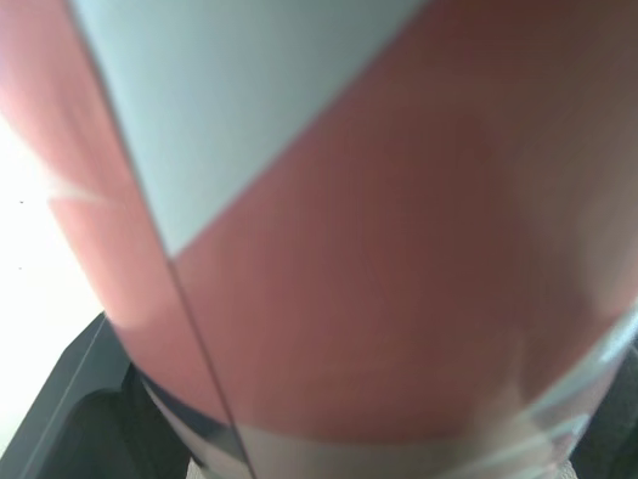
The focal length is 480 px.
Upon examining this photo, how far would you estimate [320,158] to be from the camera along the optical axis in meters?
0.042

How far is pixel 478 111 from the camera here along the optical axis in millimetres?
41

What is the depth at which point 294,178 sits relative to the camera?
4.3cm

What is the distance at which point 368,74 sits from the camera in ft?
0.127

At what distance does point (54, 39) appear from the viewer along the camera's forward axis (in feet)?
0.139

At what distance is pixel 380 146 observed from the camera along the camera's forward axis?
1.64 inches

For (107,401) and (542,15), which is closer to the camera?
(542,15)

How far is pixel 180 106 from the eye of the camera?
0.042m

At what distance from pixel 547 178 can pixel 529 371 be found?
2.6 cm

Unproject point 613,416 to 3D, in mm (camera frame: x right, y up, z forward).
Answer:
(40, -24, 64)

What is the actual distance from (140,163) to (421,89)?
0.027m

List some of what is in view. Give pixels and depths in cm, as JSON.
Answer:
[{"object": "tube", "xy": [355, 242], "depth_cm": 4.7}]

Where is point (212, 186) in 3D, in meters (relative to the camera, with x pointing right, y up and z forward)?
(-0.010, 0.005, 0.045)

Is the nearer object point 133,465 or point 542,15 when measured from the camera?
point 542,15

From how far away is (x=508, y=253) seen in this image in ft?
0.159
